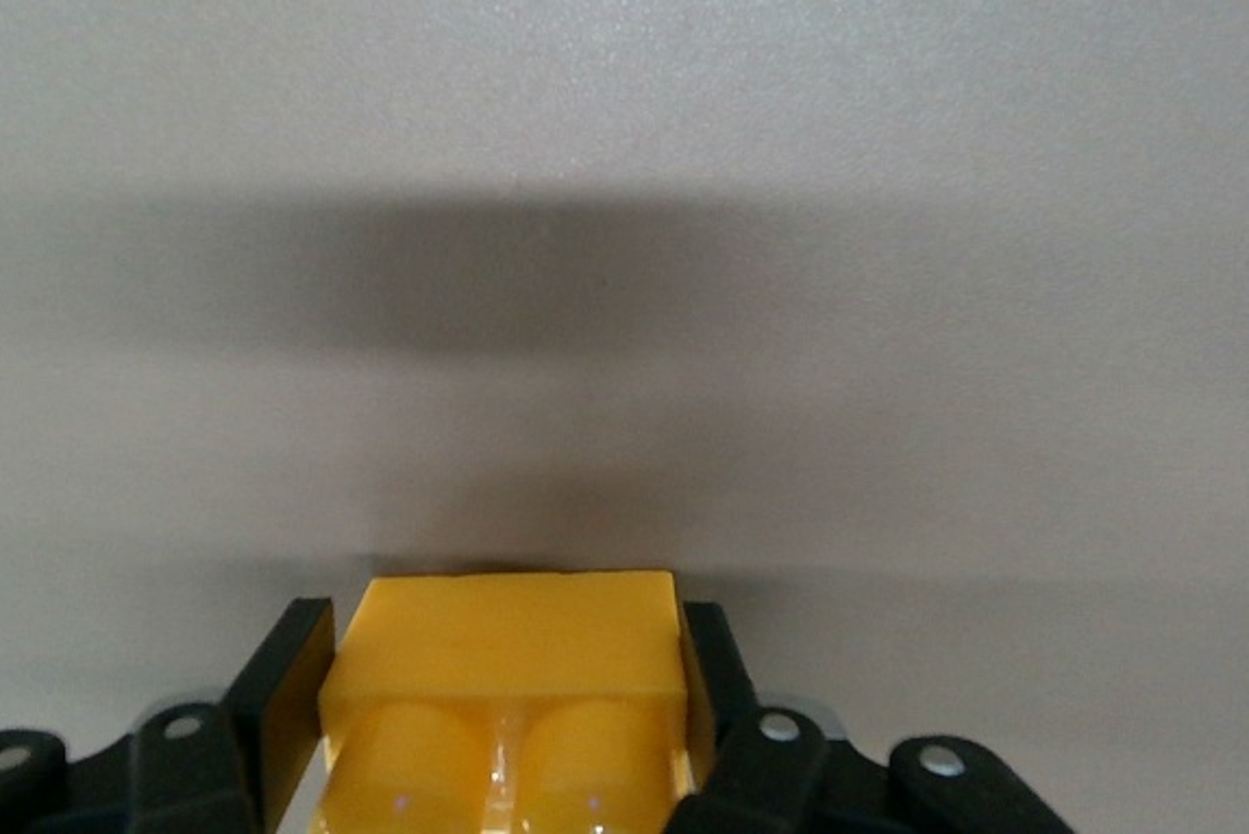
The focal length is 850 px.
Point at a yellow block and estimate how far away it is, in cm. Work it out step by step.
Pixel: (516, 702)
Edge pixels: (320, 703), (684, 703)
Size in pixels = 684 − 320 = 364 px
Real size ≈ 5.9 cm
Depth = focal length × real size / size in pixels = 850 × 5.9 / 364 = 13.8 cm
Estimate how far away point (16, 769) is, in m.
0.101
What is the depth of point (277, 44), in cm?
14.7
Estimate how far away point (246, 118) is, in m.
0.151
